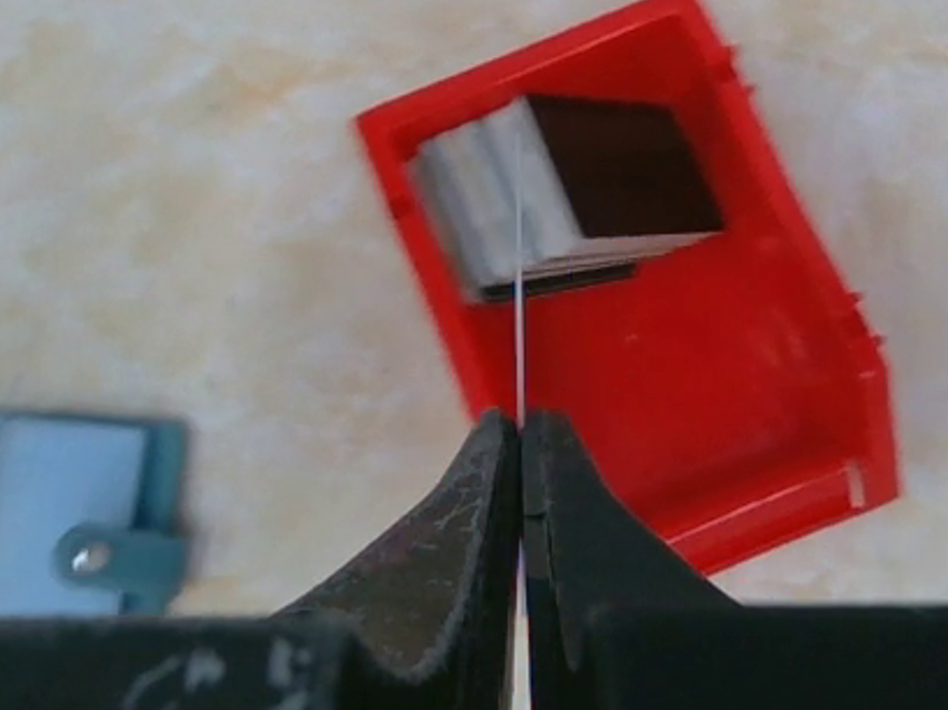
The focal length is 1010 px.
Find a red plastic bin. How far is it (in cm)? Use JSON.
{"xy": [708, 367], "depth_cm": 37.3}
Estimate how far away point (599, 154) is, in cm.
33.2
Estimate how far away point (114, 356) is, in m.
0.391
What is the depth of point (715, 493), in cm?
36.3
